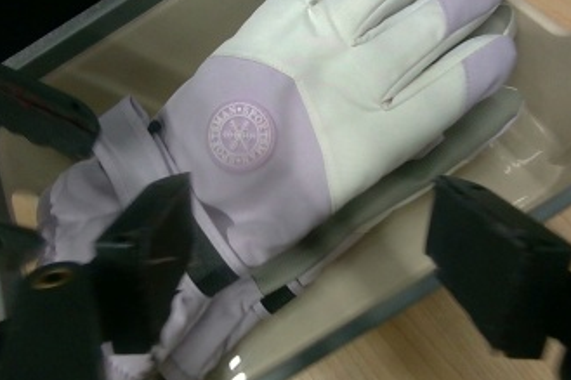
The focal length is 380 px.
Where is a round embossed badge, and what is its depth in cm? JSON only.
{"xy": [242, 136], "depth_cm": 16.0}
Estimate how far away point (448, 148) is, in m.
0.183
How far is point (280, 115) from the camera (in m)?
0.160
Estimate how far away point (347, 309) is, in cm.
19.7
